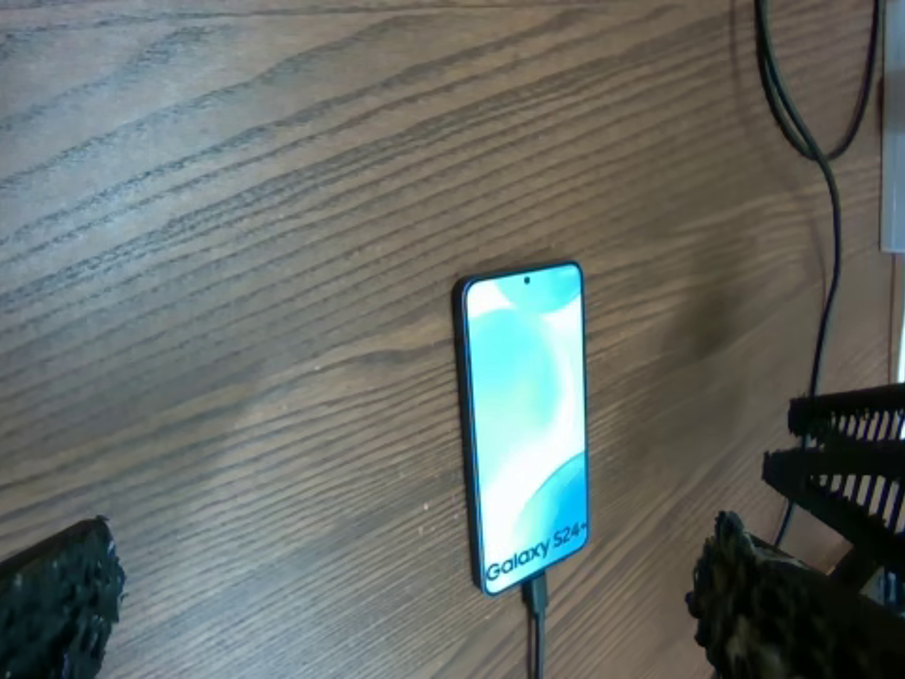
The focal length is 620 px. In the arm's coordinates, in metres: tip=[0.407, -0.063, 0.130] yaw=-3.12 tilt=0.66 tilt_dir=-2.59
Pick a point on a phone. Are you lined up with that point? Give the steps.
Phone: at (517, 308)
Going straight down, the gripper lands at: (187, 388)
Gap right in the image ~ 0.145 m
Gap up in the image ~ 0.023 m
Image right, in the arm's axes = (cos(yaw), sin(yaw)) = (cos(-3.12), sin(-3.12)) = (-1.000, -0.022)
Image up, in the arm's axes = (-sin(yaw), cos(yaw)) = (0.022, -1.000)
Move = gap right * image right + gap up * image up = 0.145 * (-1.000, -0.022) + 0.023 * (0.022, -1.000) = (-0.144, -0.026) m
New position = tip + move = (0.407, -0.063) + (-0.144, -0.026) = (0.263, -0.089) m
Length of the move = sqrt((-0.144)**2 + (-0.026)**2) = 0.146 m
Lined up (within 0.02 m)? 0.146 >= 0.02, so no
